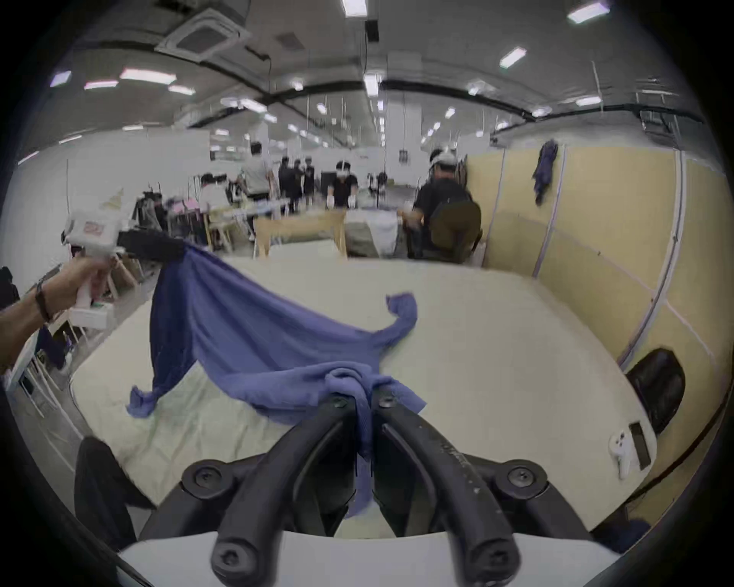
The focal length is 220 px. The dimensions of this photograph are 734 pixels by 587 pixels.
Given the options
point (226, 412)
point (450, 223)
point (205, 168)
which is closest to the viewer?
point (226, 412)

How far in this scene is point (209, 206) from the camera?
2.465 meters

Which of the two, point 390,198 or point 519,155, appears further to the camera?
point 390,198

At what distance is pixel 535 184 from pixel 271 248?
82.26 inches

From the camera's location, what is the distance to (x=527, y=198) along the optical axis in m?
1.423

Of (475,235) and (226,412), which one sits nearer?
(226,412)

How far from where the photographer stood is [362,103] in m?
5.509

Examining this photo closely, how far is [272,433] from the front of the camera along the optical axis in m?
0.336

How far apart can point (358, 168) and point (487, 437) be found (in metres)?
7.684

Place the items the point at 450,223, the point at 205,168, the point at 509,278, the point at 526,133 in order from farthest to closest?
the point at 526,133 > the point at 205,168 > the point at 450,223 > the point at 509,278

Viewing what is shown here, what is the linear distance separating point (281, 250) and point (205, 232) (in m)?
2.570

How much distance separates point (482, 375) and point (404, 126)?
22.214 feet

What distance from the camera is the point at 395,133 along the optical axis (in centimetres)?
508.9

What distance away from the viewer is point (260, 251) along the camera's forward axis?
1232mm

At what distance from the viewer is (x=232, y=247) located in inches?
116.15

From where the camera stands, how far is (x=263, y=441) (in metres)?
0.318

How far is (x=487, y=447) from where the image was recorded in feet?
1.000

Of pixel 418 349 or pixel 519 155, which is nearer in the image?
pixel 418 349

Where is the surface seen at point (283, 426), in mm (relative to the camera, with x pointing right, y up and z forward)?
(-164, -257, 351)

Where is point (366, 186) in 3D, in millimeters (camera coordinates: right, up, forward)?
(-32, 3299, 6138)

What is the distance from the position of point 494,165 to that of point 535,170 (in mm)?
961

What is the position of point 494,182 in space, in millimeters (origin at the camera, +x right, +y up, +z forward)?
(1442, 1270, 1970)

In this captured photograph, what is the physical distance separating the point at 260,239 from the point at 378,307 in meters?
0.913
